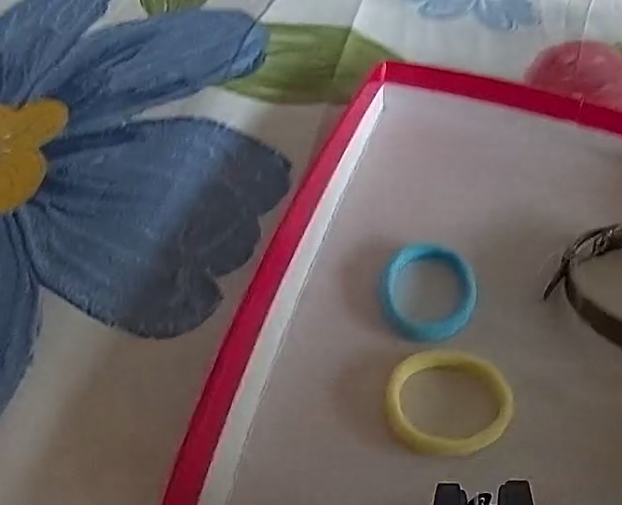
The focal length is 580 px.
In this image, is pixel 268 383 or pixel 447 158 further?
pixel 447 158

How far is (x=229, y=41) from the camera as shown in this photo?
11.35 inches

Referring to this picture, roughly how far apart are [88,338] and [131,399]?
0.03 meters

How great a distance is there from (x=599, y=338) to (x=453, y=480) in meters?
0.08

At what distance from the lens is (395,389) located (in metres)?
0.17

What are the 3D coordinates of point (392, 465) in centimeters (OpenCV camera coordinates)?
(2.2, 6.2, 15.9)

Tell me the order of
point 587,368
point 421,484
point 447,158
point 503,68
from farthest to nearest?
point 503,68, point 447,158, point 587,368, point 421,484

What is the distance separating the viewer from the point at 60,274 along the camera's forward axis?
0.641 feet

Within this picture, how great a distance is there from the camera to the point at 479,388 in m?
0.17

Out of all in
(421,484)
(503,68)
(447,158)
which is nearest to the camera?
(421,484)

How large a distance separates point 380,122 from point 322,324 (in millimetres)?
114

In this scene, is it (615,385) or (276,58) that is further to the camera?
(276,58)

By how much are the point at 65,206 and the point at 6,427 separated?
0.09m

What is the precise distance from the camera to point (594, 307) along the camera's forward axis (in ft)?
0.59

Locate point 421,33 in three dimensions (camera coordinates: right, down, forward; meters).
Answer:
(0.058, -0.133, 0.325)

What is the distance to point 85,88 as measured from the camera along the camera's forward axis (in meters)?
0.26

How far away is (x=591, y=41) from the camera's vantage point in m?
0.32

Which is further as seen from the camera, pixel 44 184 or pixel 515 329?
pixel 44 184

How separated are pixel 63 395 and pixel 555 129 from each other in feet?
0.78

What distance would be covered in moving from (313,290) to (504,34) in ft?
0.74

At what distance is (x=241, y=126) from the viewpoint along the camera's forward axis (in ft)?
0.82

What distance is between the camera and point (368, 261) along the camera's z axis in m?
0.21

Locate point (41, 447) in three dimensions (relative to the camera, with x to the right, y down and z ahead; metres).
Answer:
(-0.086, 0.053, 0.155)
